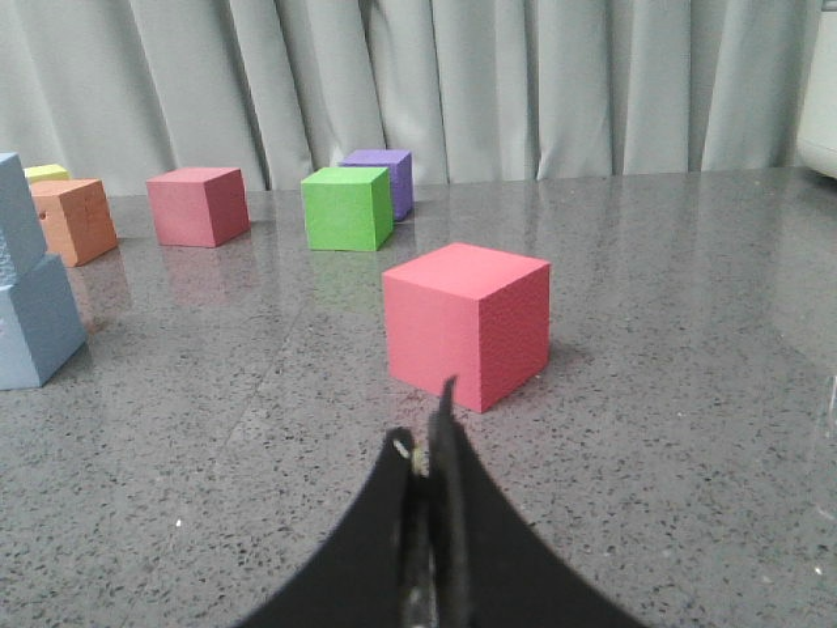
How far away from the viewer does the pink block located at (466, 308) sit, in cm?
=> The camera is 28.7 centimeters from the pink block located at (466, 308).
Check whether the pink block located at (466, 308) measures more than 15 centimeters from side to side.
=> No.
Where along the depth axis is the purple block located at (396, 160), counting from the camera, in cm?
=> Roughly 60.4 centimeters from the viewpoint.
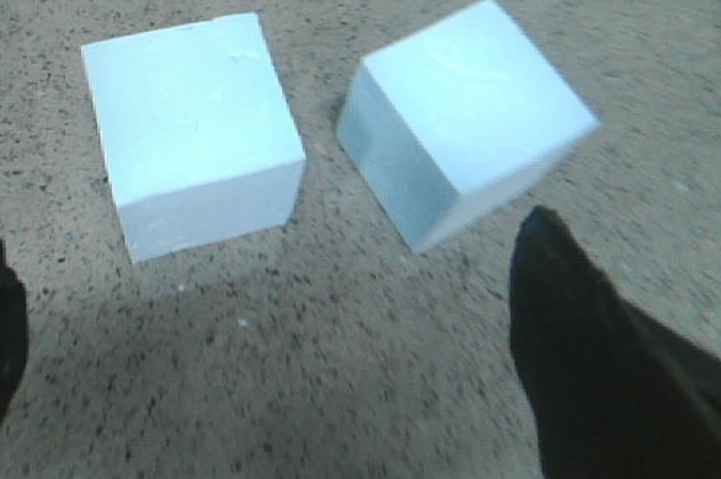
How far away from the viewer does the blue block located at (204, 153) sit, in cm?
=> The camera is 22.1 centimeters from the blue block located at (204, 153).
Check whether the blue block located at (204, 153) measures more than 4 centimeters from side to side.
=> Yes.
